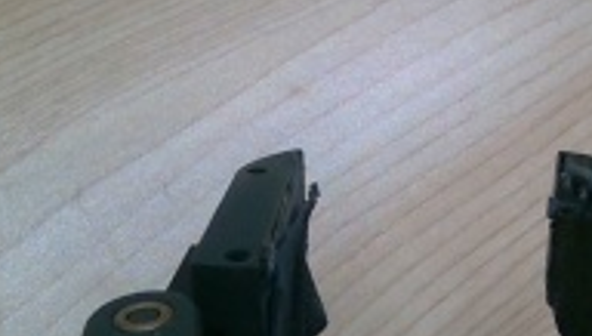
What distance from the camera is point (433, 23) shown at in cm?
17.5

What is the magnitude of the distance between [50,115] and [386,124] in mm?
75

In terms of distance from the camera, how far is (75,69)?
151 mm

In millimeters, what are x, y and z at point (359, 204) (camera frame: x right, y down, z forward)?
(15, 9, 154)

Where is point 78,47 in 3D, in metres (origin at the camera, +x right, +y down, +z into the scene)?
(-0.047, -0.026, 0.153)

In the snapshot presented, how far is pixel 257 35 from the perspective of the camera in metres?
0.163

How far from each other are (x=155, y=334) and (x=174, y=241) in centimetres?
7.3

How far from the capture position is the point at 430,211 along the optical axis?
157 millimetres

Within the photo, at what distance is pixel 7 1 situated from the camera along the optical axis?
0.503ft

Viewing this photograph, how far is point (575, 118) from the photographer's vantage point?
17.4 cm

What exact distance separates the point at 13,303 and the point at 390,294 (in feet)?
0.251

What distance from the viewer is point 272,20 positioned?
165mm

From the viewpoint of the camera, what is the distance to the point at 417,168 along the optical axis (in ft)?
0.525

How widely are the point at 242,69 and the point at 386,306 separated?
0.064m

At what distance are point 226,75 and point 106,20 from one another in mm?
29

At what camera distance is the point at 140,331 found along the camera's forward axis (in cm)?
7.1

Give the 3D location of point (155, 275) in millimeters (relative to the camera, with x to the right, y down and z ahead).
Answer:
(-28, 22, 140)
